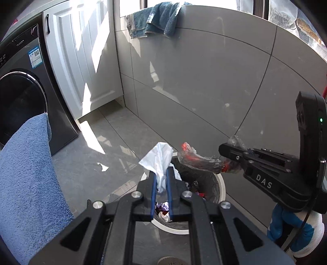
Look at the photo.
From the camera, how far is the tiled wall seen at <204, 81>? 34.5 cm
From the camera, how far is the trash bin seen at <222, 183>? 32.7 cm
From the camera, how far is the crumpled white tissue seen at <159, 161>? 11.8 cm
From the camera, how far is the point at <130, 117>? 89.6 cm
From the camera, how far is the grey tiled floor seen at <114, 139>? 76.4 cm
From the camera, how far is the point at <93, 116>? 90.3 cm
